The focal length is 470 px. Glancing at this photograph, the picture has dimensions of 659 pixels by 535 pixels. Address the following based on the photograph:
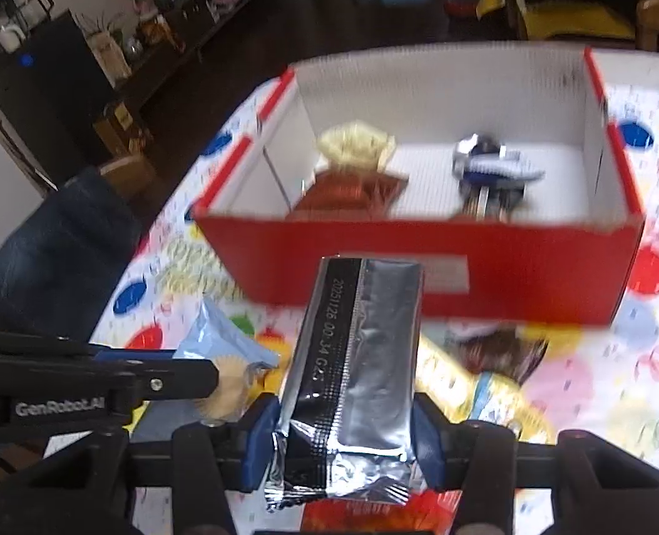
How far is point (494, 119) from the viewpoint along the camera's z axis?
0.406 m

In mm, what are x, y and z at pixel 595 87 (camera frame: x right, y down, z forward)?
(196, -138, 289)

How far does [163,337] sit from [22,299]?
27.8 cm

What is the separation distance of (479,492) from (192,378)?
13.9cm

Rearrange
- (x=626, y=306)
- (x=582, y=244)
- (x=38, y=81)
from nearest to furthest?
(x=582, y=244)
(x=626, y=306)
(x=38, y=81)

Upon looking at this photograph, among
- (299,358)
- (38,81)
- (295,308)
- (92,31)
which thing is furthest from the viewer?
(92,31)

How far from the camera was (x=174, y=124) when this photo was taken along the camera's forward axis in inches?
94.80

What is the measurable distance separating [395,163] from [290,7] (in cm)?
347.7

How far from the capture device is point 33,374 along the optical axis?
0.391ft

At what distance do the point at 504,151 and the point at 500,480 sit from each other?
39.8cm

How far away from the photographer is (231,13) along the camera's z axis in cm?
323.4

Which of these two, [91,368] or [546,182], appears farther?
[546,182]

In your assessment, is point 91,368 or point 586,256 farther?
point 586,256

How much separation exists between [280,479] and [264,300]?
25.1cm

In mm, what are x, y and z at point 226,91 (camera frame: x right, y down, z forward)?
(-584, -1003, 2476)

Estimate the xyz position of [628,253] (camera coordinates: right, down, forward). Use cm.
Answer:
(16.1, -1.0, 21.5)

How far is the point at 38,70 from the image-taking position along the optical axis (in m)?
1.731

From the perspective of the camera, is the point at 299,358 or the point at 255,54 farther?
the point at 255,54

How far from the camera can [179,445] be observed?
83mm

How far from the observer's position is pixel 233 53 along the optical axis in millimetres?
2891

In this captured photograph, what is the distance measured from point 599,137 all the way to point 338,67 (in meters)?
0.244

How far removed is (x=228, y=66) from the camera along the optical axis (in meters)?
2.743

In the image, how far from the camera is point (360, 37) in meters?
2.458
